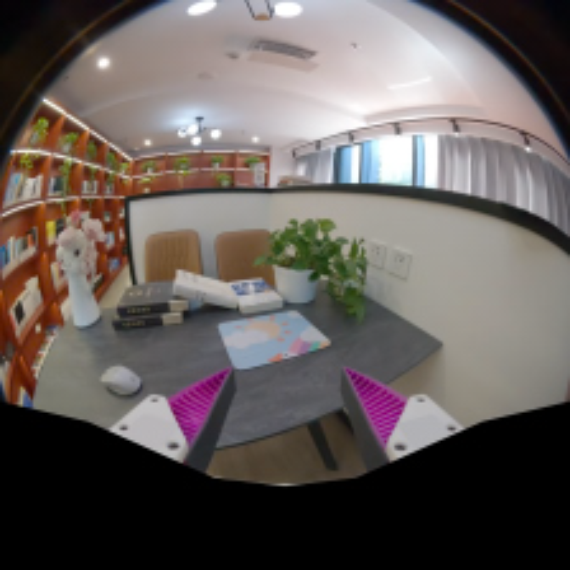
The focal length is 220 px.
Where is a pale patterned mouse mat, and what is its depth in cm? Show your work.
Pixel: (273, 337)
Edge pixels: (224, 347), (320, 330)
Apparent span = sqrt((320 - 224)**2 + (347 - 330)**2) = 97 px
Actual span ~ 26.0 cm
Distance = focal length * actual span / apparent span = 220 * 26.0 / 97 = 59.0 cm
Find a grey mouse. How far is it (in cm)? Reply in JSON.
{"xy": [120, 380], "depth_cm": 31.8}
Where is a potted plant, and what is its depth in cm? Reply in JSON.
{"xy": [311, 253], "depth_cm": 62.2}
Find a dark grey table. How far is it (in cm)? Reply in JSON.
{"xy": [306, 357], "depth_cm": 50.1}
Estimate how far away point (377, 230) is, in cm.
74.9
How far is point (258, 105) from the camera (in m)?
2.070
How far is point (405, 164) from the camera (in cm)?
220.1
